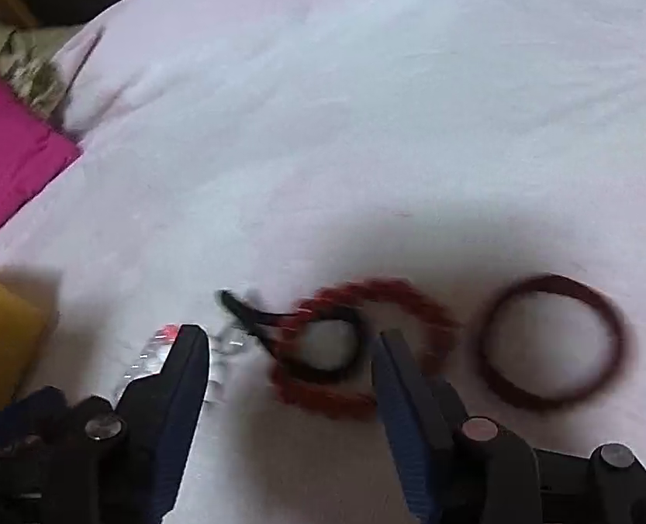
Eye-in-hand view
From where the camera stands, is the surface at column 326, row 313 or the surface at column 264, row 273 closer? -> the surface at column 326, row 313
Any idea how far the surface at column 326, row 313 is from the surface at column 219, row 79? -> 33.0 centimeters
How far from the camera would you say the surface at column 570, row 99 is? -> 20.2 centimeters
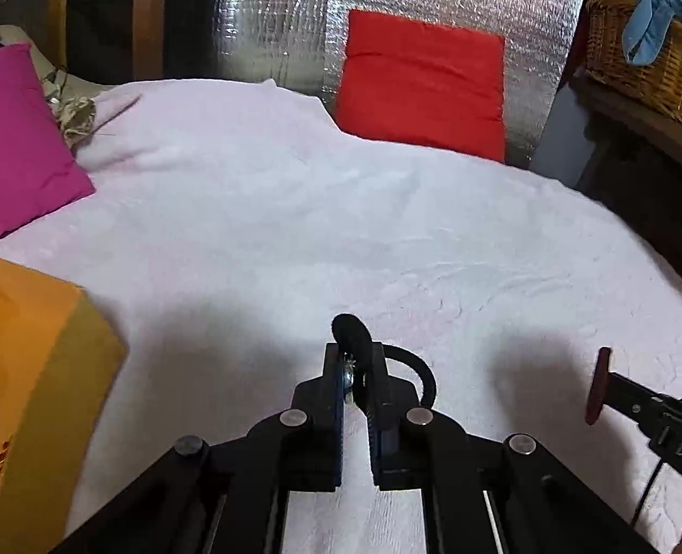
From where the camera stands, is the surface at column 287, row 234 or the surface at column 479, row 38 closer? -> the surface at column 287, row 234
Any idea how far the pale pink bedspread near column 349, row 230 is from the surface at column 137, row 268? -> 20.6 centimeters
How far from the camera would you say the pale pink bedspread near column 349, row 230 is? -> 33.3 centimeters
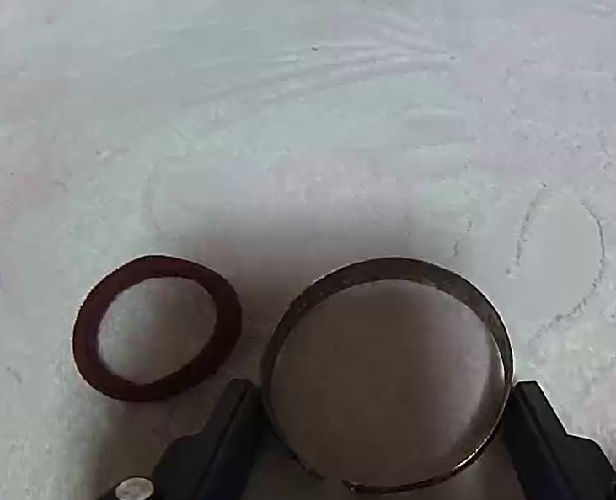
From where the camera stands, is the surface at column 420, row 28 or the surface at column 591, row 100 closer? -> the surface at column 591, row 100
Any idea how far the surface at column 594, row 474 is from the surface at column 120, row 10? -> 41.0 centimeters
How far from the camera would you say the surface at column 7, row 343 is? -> 16.1 centimeters
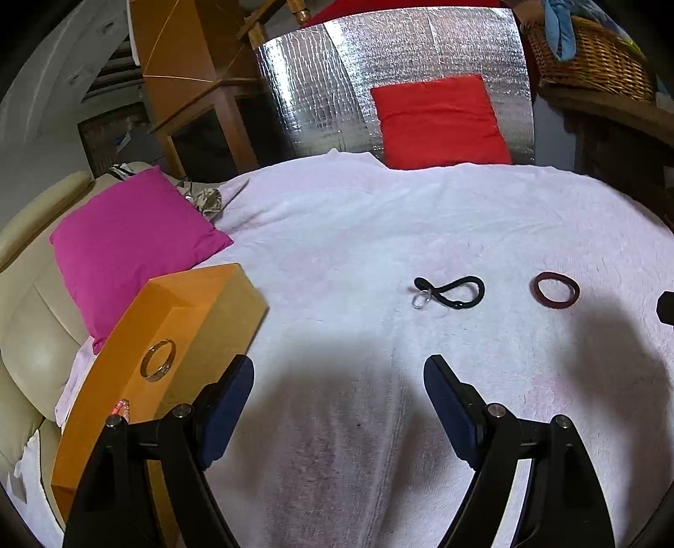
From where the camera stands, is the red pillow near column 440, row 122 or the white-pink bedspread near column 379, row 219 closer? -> the white-pink bedspread
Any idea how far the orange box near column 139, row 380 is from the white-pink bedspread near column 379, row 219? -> 42.0 centimeters
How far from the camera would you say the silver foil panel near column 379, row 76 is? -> 69.1 centimeters
